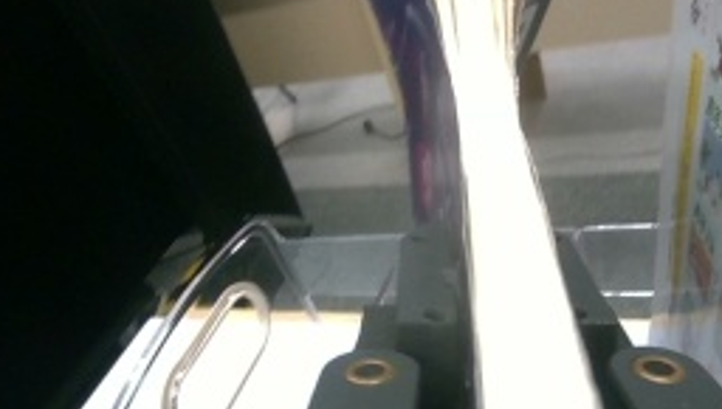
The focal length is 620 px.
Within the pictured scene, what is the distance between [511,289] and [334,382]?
0.03 meters

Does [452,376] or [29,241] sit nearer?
[452,376]

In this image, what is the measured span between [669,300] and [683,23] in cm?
10.2

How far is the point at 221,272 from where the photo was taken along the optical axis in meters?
0.30

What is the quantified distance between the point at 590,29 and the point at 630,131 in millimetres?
392

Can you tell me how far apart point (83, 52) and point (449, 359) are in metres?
1.49

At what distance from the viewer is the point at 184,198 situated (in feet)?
5.12

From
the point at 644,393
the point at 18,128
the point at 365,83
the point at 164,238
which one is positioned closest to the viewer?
the point at 644,393

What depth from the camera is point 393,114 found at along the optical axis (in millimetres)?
2120

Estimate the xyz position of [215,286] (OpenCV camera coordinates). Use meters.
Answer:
(-0.067, 0.039, 0.294)

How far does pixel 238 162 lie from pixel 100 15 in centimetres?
40.7

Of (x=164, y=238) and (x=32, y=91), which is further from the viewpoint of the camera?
(x=164, y=238)

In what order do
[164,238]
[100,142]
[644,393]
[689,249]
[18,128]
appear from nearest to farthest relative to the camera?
1. [644,393]
2. [689,249]
3. [18,128]
4. [100,142]
5. [164,238]

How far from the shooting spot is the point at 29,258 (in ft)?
4.34

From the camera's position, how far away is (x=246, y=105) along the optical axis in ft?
4.51

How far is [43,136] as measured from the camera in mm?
1336

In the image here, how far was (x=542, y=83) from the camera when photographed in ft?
6.43

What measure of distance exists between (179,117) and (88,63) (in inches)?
8.44

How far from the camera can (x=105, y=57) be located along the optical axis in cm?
136.9

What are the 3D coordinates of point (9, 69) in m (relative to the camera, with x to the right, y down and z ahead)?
(-0.674, -0.260, 1.272)

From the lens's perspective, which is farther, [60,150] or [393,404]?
[60,150]

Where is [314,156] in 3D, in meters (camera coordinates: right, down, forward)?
(-0.148, -0.158, 2.086)

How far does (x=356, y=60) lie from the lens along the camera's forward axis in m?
1.66
